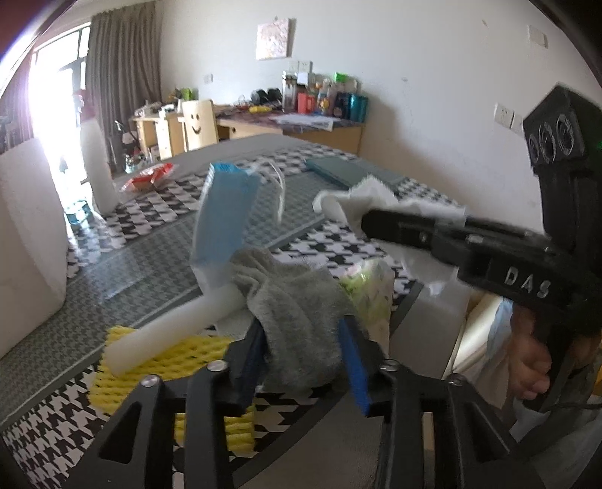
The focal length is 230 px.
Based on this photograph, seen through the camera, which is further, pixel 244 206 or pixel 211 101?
pixel 211 101

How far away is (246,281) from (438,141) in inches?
42.30

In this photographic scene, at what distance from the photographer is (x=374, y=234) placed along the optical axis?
0.419ft

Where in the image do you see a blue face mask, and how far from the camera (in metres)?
(226, 211), 0.154 metres

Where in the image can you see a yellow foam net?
[166,369]

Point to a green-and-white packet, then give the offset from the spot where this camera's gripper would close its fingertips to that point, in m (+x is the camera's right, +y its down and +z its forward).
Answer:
(369,293), offset (0.042, -0.015, 0.009)

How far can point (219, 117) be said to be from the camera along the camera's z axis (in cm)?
85.3

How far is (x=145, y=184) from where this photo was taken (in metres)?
0.29

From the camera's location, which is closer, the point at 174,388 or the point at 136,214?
the point at 174,388

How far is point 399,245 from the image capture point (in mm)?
120

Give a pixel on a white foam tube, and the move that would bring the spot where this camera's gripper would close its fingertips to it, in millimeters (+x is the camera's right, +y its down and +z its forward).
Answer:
(177,320), offset (-78, 1, -5)

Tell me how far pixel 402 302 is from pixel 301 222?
13.4cm

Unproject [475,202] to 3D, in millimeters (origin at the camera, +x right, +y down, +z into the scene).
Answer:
(789, -273, 823)

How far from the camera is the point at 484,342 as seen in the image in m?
0.71

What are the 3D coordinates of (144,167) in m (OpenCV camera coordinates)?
(-0.337, -0.202, 0.378)

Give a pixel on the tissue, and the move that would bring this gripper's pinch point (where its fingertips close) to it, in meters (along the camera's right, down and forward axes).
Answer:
[369,192], offset (0.039, -0.075, -0.004)

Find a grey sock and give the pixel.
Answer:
(297, 301)

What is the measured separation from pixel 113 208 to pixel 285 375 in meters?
0.33

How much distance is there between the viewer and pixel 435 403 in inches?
2.36

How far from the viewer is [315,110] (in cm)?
100.2

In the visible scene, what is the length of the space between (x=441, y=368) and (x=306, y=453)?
10.9 cm

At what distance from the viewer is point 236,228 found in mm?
169

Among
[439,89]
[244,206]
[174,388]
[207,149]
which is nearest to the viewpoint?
[174,388]
